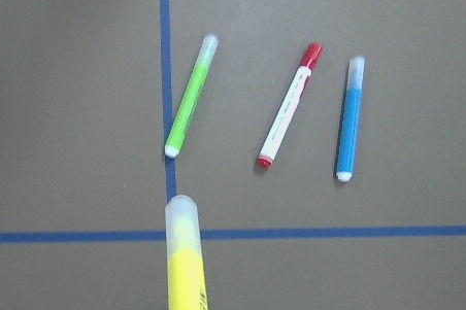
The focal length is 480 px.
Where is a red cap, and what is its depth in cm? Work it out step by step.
Pixel: (312, 54)
Edge pixels: (306, 66), (318, 43)
Size in pixels = √((318 − 306)² + (66 − 43)²) = 26 px
True size ≈ 2.9 cm
Distance from the camera = focal length × true size ÷ size in pixels = 480 × 2.9 ÷ 26 = 53.5 cm
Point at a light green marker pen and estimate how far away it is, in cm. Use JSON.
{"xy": [200, 70], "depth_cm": 49.7}
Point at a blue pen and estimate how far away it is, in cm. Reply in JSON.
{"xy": [356, 67], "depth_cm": 51.2}
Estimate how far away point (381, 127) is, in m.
0.514
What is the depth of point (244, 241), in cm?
48.1
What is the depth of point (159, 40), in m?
0.508
